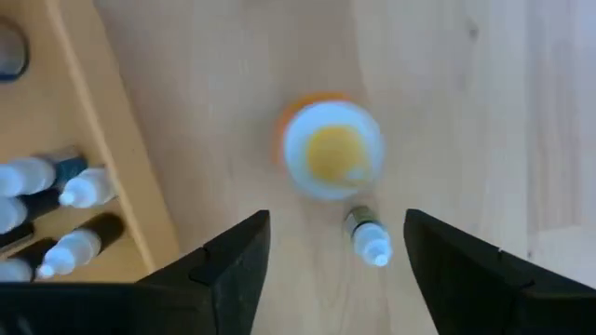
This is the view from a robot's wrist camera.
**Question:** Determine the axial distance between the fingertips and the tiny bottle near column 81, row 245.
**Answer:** 0.032 m

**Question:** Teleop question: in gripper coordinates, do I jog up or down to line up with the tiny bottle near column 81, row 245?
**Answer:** Down

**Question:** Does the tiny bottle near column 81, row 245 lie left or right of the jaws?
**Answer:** Left

